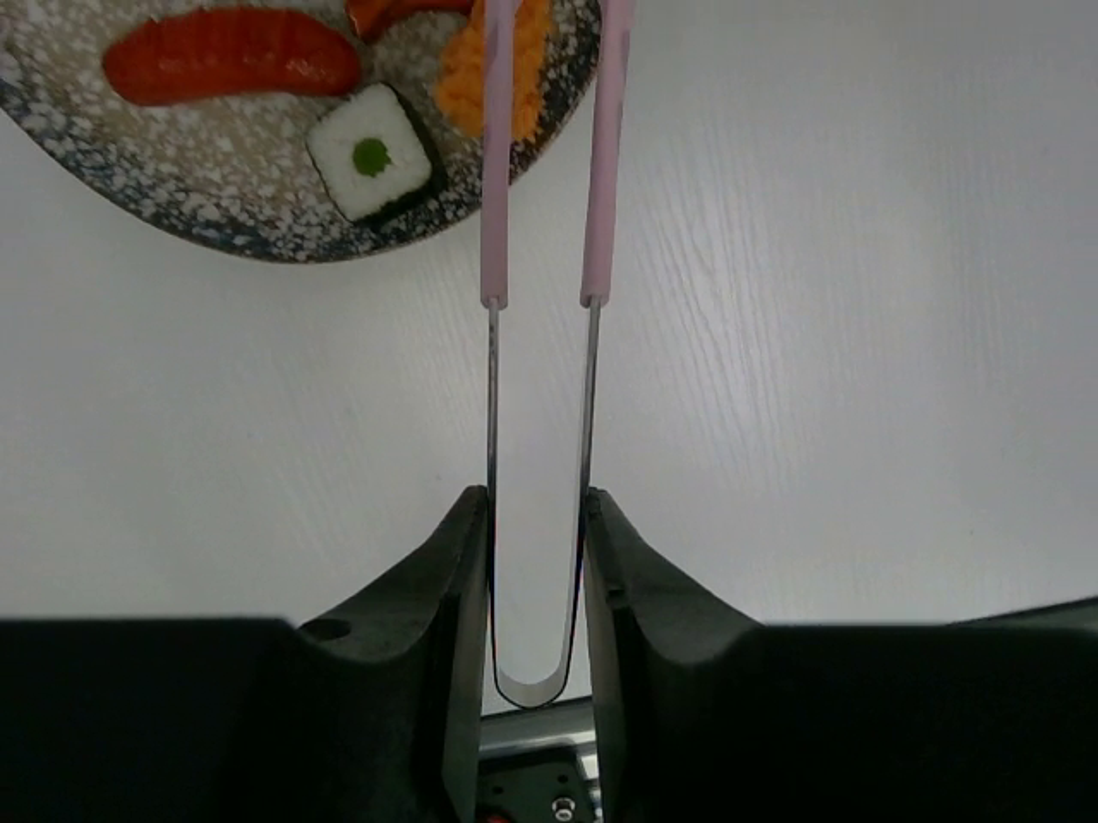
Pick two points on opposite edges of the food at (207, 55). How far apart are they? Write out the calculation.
Actual span ≈ 9.1 cm
Endpoints: (102, 61), (352, 47)
Apparent span = √((352 − 102)² + (61 − 47)²) = 250 px
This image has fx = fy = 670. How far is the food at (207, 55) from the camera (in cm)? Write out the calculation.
Distance = focal length × actual span / apparent span = 670 × 9.1 / 250 = 24.4 cm
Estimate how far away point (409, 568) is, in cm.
9.8
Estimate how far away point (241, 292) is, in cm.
30.1
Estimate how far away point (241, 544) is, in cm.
35.1
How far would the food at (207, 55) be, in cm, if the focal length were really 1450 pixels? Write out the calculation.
Distance = focal length × actual span / apparent span = 1450 × 9.1 / 250 = 52.8 cm
